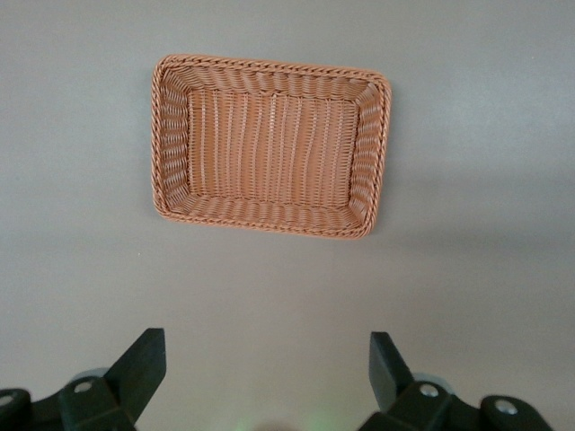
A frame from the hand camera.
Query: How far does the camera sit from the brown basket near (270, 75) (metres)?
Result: about 0.505 metres
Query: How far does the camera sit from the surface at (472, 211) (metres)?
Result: about 0.575 metres
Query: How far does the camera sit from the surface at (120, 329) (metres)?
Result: about 0.655 metres
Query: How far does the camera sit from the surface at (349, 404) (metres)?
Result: about 0.663 metres
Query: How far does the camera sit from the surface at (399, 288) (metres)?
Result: about 0.609 metres
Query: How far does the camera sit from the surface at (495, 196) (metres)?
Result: about 0.568 metres
